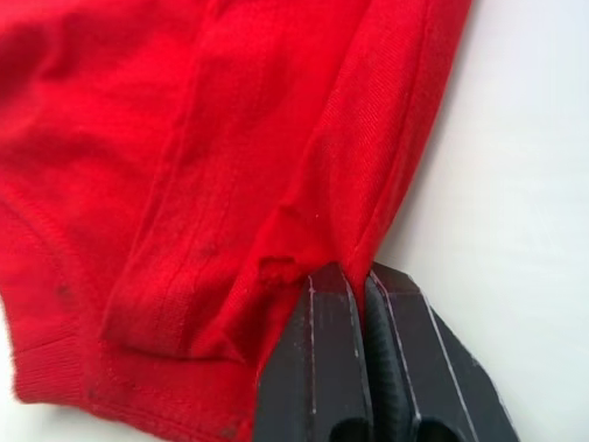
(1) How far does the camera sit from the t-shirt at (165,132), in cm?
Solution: 12.7 centimetres
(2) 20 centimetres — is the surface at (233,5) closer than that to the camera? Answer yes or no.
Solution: Yes
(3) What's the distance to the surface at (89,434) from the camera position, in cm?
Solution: 10.8 centimetres
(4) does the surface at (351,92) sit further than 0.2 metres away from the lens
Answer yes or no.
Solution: No
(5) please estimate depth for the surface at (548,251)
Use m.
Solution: 0.089 metres
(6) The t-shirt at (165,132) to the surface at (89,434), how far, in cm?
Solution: 7.9 centimetres
